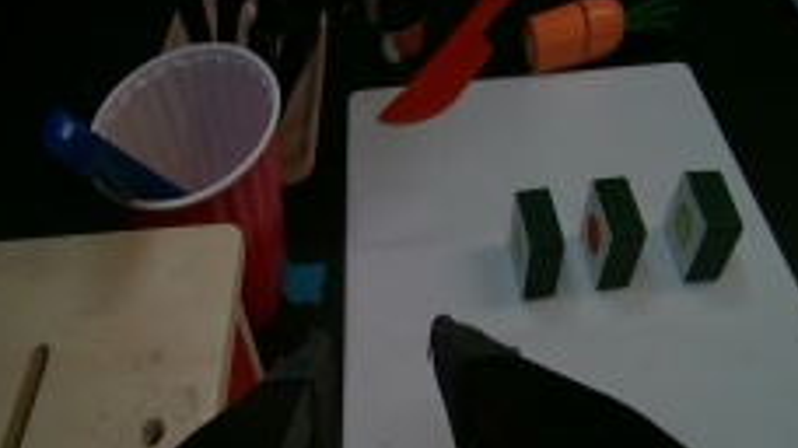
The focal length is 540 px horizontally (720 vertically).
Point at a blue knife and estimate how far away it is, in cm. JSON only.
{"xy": [82, 152], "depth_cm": 19.6}
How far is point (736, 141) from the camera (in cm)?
36.2
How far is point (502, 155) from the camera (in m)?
0.376
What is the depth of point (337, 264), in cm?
34.5
